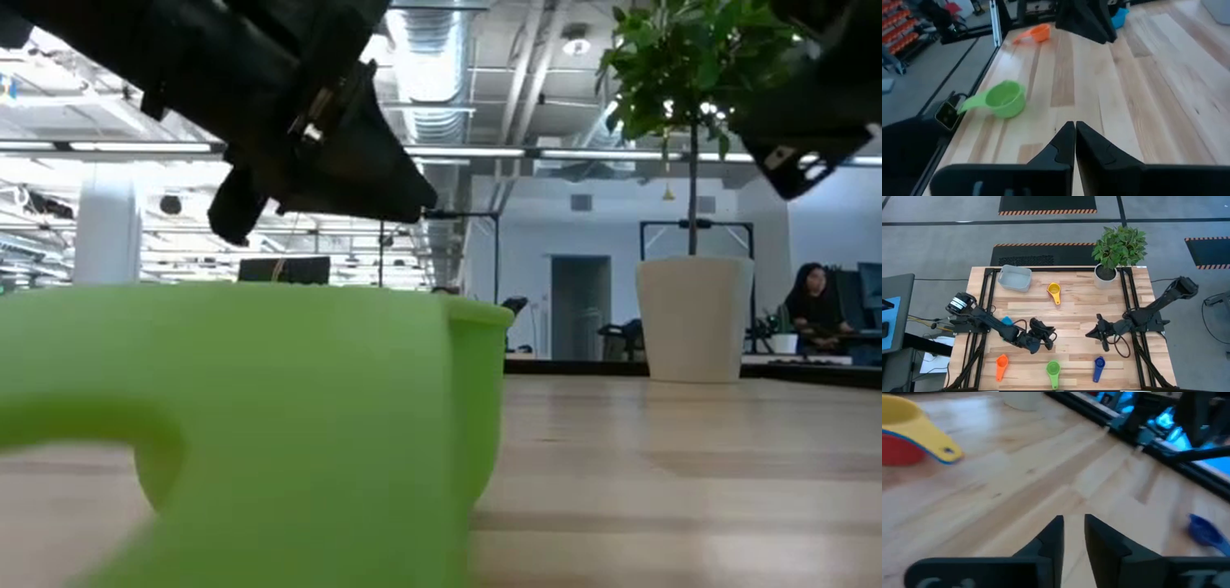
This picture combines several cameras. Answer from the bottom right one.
Is the gripper going to be short of the red cup seen at <897, 450> even after moving 0.054 metres in the direction it points?
=> yes
Self-check: in my camera frame, up or down to aim at the red cup seen at <897, 450>?
=> up
Operator check: the red cup seen at <897, 450> left or right of TCP?
=> left
